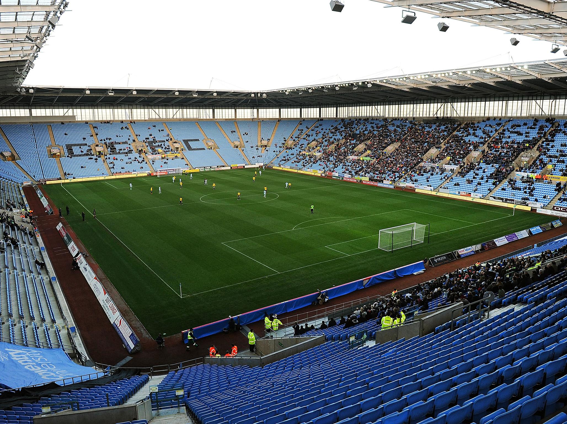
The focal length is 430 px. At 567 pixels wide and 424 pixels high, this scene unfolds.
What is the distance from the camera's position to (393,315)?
16.6m

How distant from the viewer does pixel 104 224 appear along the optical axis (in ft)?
127

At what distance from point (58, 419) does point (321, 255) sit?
71.7 feet

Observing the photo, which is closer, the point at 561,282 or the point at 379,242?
the point at 561,282

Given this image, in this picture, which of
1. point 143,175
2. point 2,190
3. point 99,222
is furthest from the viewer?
point 143,175

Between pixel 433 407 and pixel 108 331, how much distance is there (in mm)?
16899

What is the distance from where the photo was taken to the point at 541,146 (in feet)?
172

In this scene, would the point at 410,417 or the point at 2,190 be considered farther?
the point at 2,190

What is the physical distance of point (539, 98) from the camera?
57.4m

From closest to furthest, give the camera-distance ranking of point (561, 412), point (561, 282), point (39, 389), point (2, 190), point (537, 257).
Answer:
point (561, 412) → point (39, 389) → point (561, 282) → point (537, 257) → point (2, 190)

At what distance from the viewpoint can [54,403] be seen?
35.0ft

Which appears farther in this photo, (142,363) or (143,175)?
(143,175)

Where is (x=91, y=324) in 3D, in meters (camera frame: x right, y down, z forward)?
(-9.26, 5.42, 20.55)

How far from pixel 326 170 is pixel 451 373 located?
64.7 metres

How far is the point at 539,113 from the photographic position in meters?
57.9

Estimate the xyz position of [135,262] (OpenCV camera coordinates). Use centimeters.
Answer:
(-1001, 340, 2880)

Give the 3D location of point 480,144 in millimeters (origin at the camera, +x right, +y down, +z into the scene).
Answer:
(27404, -9403, 59219)

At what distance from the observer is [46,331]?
17.6 m

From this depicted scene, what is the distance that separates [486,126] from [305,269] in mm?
48184

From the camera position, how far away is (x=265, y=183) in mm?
62406

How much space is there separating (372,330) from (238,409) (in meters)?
8.71

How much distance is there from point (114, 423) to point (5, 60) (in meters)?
26.6

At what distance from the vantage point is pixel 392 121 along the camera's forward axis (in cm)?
7838
